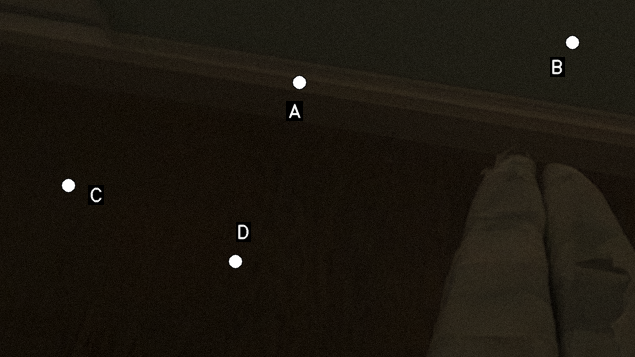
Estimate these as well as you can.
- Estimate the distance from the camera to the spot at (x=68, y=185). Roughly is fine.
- 86 cm.
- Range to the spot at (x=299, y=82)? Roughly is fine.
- 82 cm.
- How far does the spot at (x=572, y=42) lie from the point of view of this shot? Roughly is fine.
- 66 cm.
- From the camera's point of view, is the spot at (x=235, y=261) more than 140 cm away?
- No.
